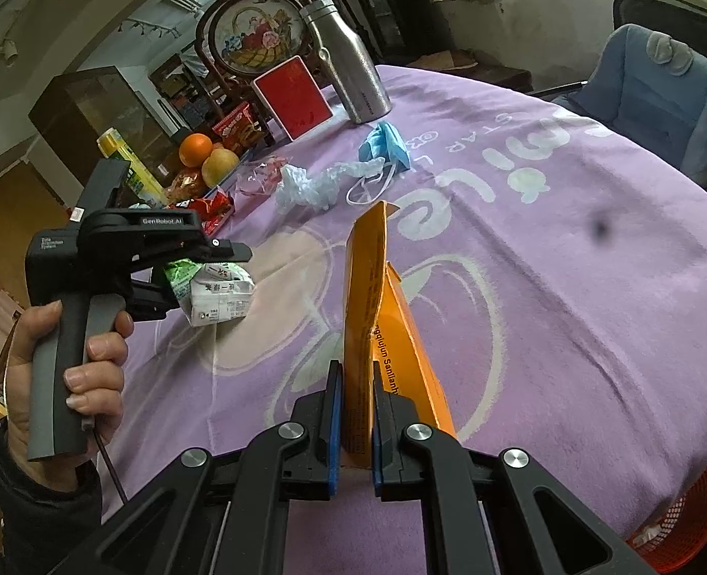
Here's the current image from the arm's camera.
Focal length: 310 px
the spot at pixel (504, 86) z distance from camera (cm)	98.5
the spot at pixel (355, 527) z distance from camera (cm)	11.7
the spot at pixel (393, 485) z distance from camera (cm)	6.5
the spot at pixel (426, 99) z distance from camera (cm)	39.2
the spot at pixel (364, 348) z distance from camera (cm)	10.0
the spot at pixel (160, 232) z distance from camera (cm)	16.9
